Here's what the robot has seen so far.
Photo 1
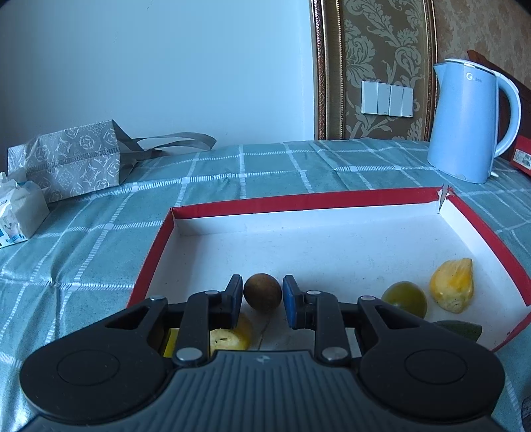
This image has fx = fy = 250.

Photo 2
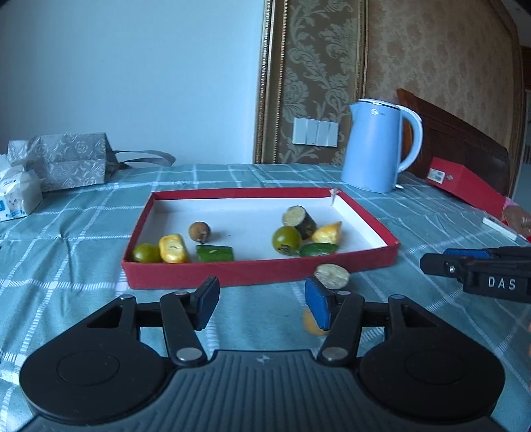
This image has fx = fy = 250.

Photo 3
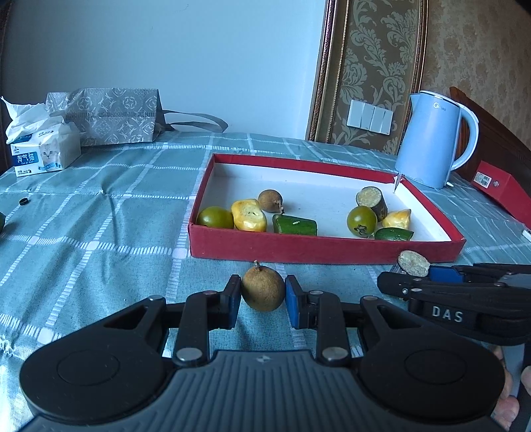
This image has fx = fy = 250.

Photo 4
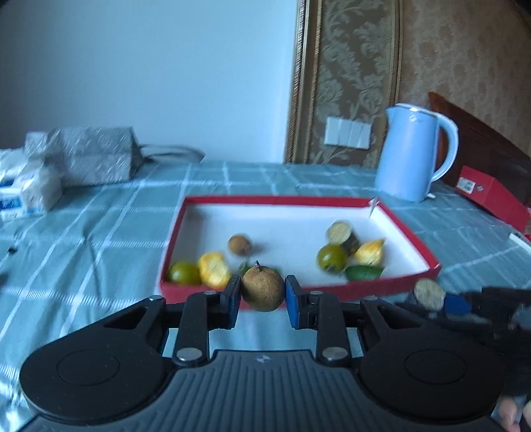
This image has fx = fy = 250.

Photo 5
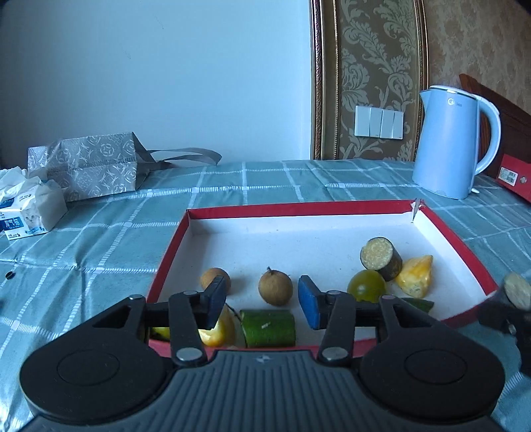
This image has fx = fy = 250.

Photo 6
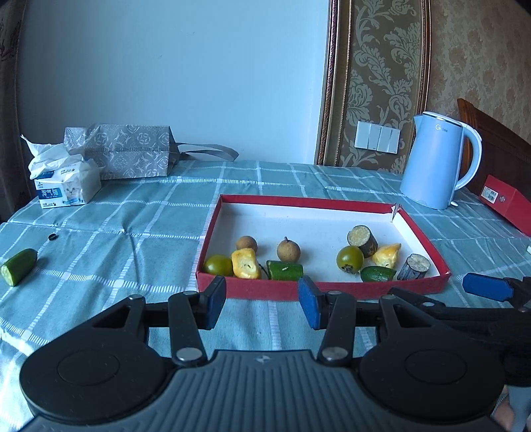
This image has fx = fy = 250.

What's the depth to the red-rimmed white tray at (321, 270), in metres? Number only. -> 0.298
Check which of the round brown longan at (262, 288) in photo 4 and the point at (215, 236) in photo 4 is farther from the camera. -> point at (215, 236) in photo 4
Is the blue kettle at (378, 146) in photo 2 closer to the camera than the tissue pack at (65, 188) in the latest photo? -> No.
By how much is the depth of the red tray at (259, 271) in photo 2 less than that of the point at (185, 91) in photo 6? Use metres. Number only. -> 0.449
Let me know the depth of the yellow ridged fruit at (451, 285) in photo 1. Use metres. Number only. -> 0.142
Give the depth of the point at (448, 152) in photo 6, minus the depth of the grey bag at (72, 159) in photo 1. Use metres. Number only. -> 0.115
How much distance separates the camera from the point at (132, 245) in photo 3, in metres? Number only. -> 0.208
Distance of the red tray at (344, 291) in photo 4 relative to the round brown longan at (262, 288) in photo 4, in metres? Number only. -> 0.112
